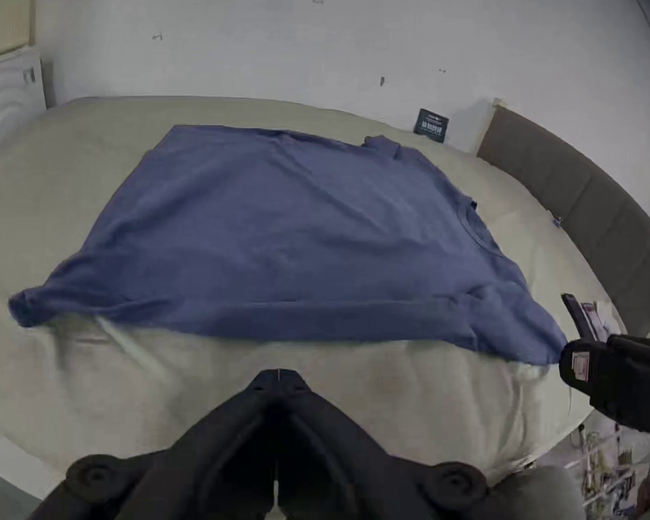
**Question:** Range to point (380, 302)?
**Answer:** That's 9.5 inches.

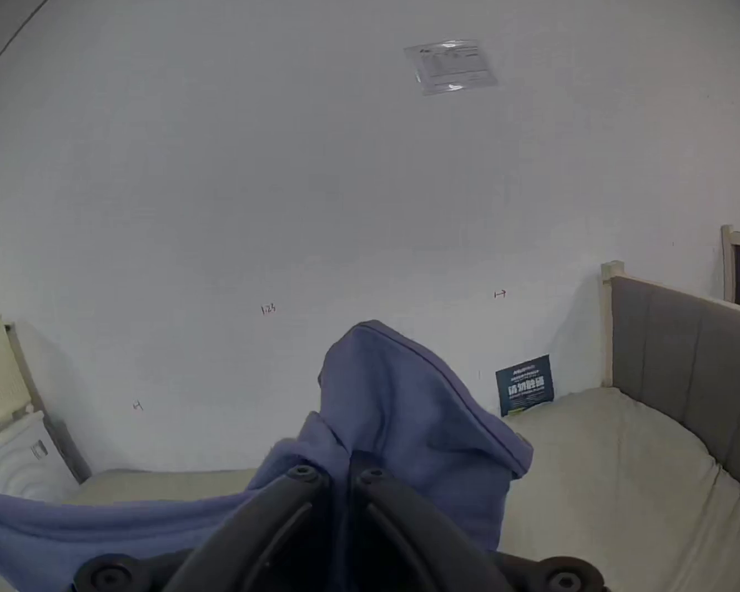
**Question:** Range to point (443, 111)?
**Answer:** That's 28.5 inches.

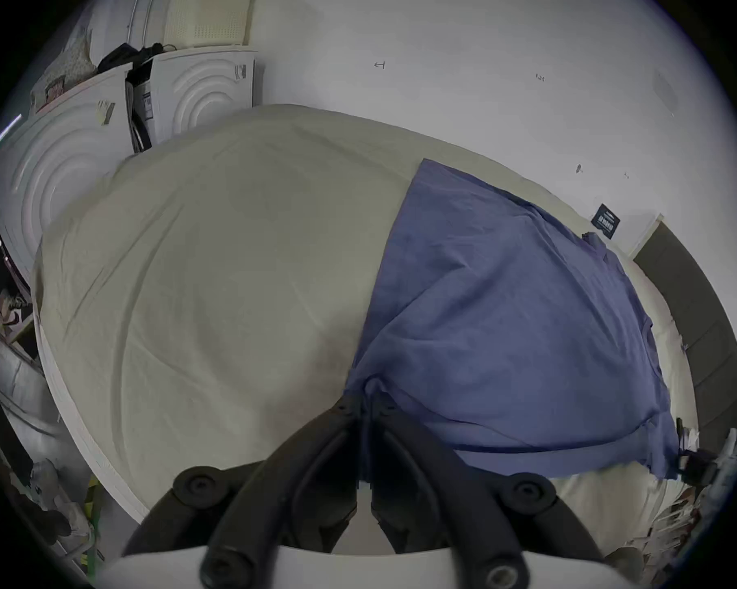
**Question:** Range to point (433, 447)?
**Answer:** That's 2.5 inches.

